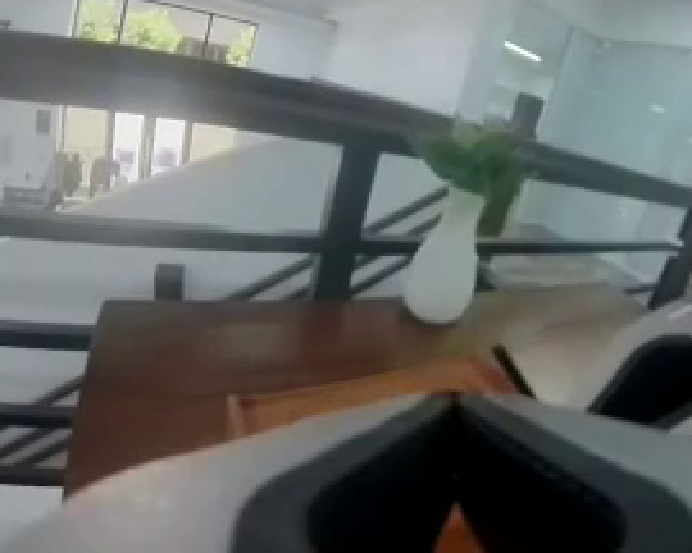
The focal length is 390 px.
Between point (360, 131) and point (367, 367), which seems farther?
point (360, 131)

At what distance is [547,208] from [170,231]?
456.2cm

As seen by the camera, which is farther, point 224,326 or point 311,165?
point 311,165

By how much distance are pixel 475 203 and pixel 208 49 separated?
6.950 m

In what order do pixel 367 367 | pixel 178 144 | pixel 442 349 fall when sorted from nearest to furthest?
pixel 367 367 → pixel 442 349 → pixel 178 144

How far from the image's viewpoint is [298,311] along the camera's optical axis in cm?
54.9

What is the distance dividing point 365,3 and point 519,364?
5531mm

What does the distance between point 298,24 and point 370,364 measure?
22.830ft

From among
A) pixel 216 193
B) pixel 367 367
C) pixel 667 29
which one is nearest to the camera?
pixel 367 367

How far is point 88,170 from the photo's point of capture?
21.205ft

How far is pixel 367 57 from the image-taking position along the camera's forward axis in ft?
16.376

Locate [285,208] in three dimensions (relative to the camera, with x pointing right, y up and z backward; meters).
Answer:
(-0.334, 0.363, -2.125)

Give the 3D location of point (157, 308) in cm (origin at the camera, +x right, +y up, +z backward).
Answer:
(-23.5, -4.4, -48.6)

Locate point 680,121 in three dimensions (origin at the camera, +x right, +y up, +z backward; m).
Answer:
(3.201, 1.428, -2.649)

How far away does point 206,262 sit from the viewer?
217.4 centimetres

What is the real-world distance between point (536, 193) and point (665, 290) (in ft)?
10.902

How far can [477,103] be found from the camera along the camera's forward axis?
3.264 meters

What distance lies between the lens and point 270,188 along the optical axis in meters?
2.053

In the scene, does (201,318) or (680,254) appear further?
(680,254)

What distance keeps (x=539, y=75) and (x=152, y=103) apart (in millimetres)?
4389

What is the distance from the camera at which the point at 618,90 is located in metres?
3.202

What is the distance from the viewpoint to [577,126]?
375.5cm

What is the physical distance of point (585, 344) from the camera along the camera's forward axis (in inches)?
22.74
